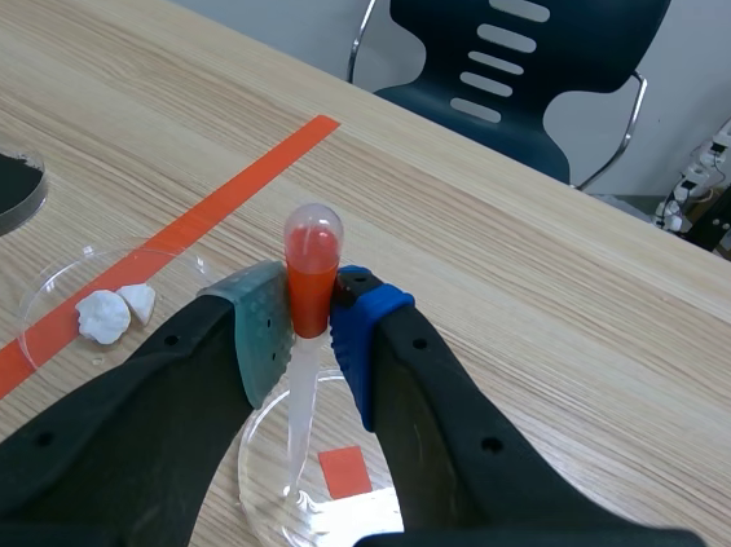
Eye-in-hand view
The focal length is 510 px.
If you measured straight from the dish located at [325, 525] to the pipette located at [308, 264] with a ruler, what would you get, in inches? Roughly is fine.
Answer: The distance is about 6 inches.
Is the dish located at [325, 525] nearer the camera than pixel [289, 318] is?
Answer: No
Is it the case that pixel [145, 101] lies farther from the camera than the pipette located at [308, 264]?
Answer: Yes
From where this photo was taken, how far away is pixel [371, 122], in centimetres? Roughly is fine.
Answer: Close to 41 centimetres.
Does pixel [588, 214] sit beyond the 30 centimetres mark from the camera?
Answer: Yes
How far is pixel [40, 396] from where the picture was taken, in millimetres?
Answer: Its depth is about 211 millimetres.
